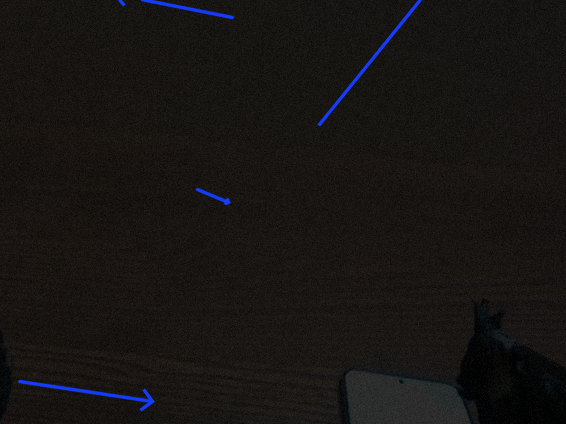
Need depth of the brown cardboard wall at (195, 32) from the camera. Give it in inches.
21.5 inches, roughly.
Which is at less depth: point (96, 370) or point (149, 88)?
Point (96, 370) is nearer the lens.
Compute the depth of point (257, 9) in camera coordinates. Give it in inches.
Roughly 21.2 inches.
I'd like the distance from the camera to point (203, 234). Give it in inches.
Depth: 16.5 inches.
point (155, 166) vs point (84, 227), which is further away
I think point (155, 166).
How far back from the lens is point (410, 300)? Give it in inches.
Its depth is about 15.1 inches.
